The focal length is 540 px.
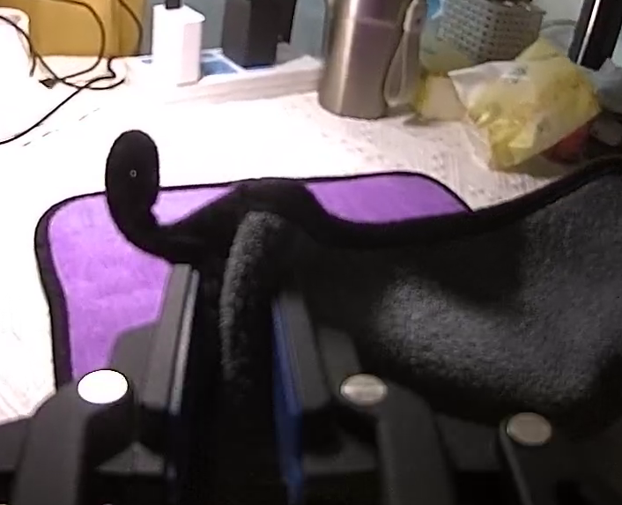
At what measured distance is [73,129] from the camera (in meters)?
0.380

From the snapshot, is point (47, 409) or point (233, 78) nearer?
point (47, 409)

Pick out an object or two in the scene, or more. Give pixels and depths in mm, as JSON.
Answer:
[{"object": "towel", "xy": [495, 314], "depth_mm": 191}, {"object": "charger", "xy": [177, 40], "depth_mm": 406}]

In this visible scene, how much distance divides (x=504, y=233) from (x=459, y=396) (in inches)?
3.17

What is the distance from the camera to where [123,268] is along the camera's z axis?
281mm

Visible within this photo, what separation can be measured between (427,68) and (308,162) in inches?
7.23

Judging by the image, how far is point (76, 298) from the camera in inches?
10.07

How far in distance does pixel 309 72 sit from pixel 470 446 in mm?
485

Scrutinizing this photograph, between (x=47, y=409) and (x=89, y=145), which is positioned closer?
(x=47, y=409)

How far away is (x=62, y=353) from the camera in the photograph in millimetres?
230

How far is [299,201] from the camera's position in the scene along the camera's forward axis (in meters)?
0.133

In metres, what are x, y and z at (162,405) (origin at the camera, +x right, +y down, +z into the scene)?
(-0.021, 0.023, 0.076)

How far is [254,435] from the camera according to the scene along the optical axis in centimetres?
10.6

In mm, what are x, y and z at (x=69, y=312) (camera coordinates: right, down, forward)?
(-118, 33, 248)

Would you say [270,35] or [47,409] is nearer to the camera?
[47,409]

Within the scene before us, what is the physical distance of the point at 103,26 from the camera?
431mm

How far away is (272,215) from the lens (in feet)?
0.424

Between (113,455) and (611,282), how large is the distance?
0.219 meters
